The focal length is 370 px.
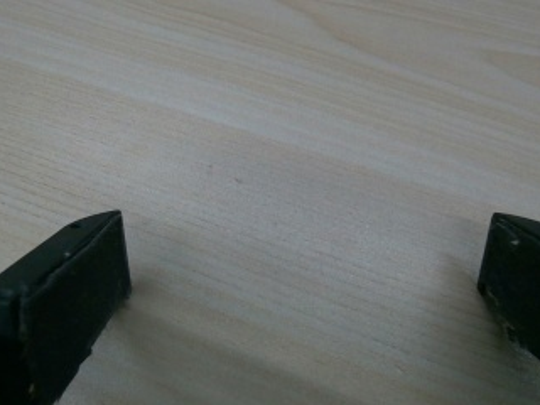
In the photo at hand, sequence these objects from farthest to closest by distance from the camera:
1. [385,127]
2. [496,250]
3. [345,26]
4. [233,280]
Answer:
[345,26]
[385,127]
[233,280]
[496,250]

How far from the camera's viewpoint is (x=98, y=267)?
0.235 feet

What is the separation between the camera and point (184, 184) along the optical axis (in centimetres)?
11.5

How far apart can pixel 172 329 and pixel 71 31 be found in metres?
0.127

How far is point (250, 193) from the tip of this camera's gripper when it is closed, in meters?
0.018

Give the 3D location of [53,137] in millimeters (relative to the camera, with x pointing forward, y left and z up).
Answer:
(123, 73, 22)

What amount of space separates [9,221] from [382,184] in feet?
0.374

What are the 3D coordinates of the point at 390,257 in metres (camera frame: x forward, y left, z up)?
(0.104, -0.034, -0.016)

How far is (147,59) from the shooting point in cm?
14.0

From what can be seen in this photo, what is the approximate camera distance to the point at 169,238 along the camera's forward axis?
10.7cm

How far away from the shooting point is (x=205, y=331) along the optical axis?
0.313ft

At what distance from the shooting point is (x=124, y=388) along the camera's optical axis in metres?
0.089

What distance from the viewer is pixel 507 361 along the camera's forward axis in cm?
9.2

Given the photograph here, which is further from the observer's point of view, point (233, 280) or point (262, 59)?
point (262, 59)

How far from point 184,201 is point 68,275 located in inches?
2.08

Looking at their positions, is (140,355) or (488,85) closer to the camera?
(140,355)

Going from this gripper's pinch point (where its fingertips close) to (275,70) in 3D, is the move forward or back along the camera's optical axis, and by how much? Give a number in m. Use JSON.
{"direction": "forward", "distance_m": 0.025}

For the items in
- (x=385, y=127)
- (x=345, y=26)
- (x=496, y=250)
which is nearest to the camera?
(x=496, y=250)

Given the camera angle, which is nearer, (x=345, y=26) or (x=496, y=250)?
(x=496, y=250)

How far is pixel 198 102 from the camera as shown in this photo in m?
0.130

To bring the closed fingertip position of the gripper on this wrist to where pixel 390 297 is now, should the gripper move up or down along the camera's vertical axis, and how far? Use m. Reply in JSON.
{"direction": "down", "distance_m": 0.020}

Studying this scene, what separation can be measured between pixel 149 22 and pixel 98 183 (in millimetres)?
75

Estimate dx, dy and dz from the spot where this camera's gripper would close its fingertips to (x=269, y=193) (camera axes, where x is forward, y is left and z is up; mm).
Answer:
(1, 9, 9)

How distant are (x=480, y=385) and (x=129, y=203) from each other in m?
0.107

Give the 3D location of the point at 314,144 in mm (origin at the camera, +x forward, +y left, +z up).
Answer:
(122, -15, 19)

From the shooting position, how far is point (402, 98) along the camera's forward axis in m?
0.131

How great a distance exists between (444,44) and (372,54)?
3.0 cm
